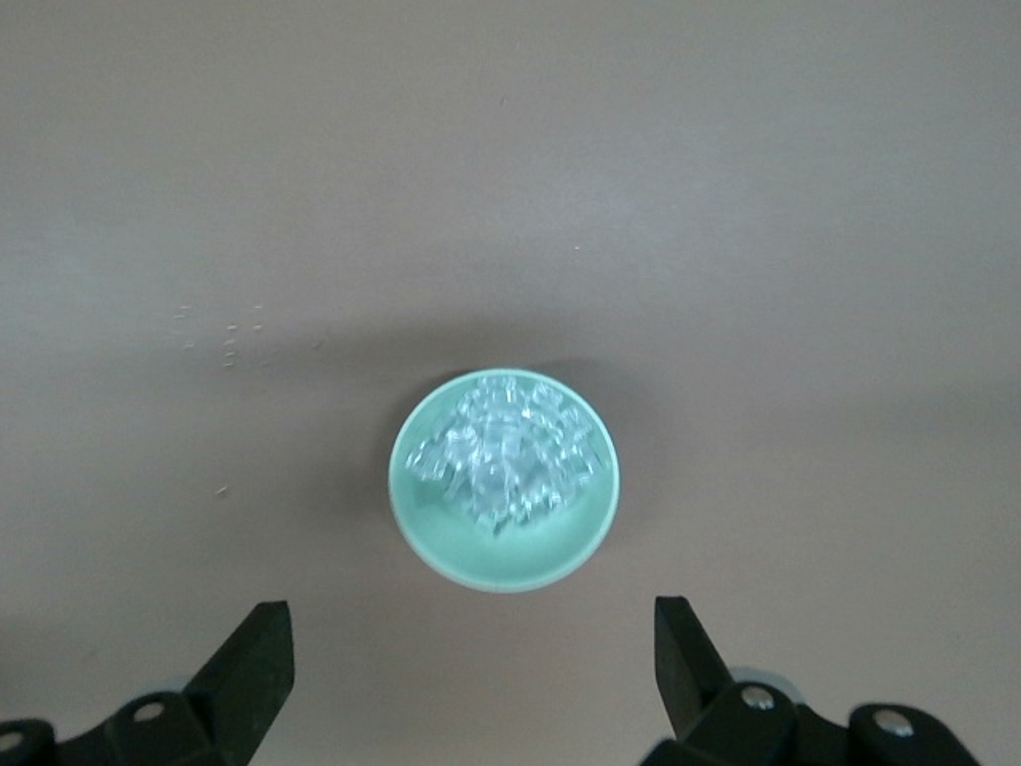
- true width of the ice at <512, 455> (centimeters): 9.4
